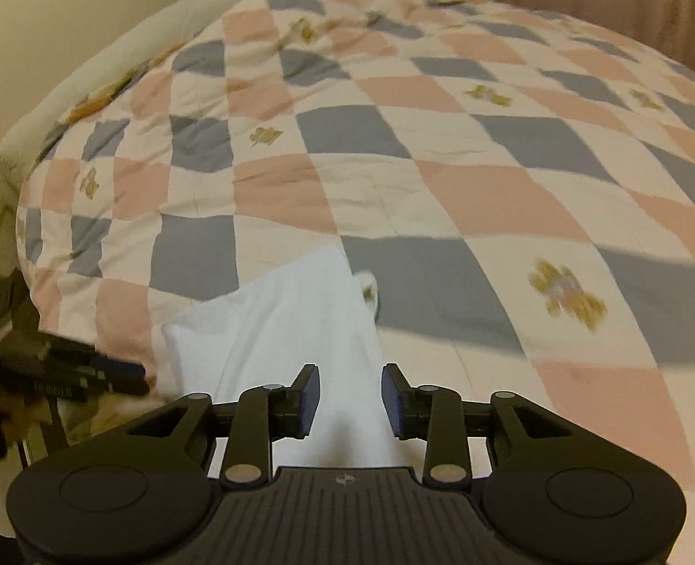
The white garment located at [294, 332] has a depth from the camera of 31 cm.
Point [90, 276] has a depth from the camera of 43 cm.
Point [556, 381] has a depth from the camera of 24 cm.
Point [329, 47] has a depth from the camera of 63 cm.
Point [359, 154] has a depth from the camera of 42 cm.
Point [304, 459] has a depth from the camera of 23 cm.
